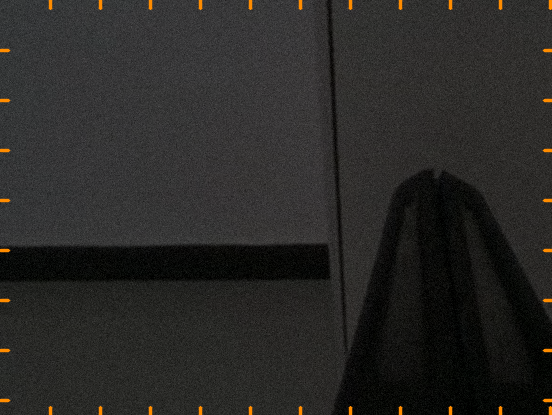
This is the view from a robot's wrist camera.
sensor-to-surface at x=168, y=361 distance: 89 cm.
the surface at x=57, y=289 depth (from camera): 101 cm.
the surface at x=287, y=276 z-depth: 96 cm.
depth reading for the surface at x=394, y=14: 40 cm.
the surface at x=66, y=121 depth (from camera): 84 cm.
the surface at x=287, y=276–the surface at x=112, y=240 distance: 26 cm.
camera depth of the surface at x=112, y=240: 96 cm.
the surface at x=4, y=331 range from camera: 97 cm.
